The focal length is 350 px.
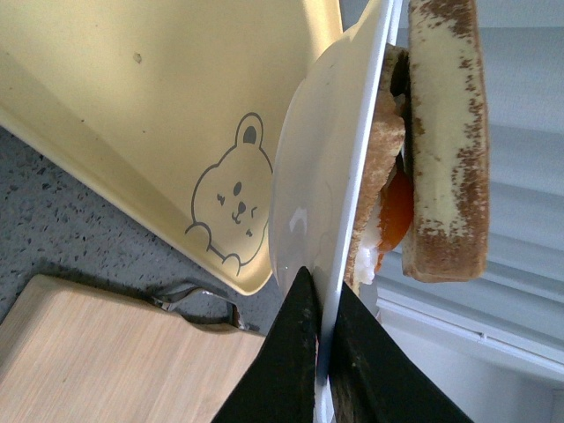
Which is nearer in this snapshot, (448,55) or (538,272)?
(448,55)

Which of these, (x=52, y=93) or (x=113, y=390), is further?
(x=113, y=390)

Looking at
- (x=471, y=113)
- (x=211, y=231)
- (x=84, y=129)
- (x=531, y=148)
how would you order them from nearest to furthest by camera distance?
1. (x=471, y=113)
2. (x=84, y=129)
3. (x=211, y=231)
4. (x=531, y=148)

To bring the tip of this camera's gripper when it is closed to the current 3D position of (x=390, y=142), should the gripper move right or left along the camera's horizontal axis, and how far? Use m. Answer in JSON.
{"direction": "right", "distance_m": 0.020}

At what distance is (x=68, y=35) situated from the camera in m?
0.11

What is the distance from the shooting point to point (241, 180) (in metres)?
0.23

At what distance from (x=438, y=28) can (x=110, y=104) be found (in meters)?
0.12

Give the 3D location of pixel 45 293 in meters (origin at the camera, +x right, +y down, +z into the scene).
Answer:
(-0.084, 0.027, 0.124)

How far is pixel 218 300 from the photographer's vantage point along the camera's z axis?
24.6 cm

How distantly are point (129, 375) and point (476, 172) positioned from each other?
0.550 ft

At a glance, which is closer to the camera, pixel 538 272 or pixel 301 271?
pixel 301 271

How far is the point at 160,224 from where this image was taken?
17.1 cm

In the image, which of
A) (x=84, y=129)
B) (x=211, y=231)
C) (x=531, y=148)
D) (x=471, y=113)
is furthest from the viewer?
(x=531, y=148)

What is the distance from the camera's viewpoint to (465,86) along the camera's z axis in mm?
96

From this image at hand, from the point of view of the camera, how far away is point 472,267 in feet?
0.33

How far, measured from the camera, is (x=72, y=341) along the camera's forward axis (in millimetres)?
132

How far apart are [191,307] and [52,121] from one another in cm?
13.9

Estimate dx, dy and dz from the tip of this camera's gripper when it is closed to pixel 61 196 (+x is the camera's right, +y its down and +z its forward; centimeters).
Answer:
(-9.1, -2.6, 2.6)

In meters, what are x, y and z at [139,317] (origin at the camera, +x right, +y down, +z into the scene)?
(-0.066, 0.047, 0.163)

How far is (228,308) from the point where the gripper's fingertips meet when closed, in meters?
0.18

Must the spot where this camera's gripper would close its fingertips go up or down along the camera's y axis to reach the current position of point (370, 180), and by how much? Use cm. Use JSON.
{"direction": "up", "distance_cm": 2.9}

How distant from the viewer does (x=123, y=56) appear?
0.13 meters

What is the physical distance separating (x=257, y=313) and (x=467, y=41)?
27.1 cm

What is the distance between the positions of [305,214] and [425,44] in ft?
0.20

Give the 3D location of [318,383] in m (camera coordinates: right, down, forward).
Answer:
(0.008, 0.038, 0.079)

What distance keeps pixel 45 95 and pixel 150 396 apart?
0.15m

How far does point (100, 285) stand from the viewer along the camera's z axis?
154 mm
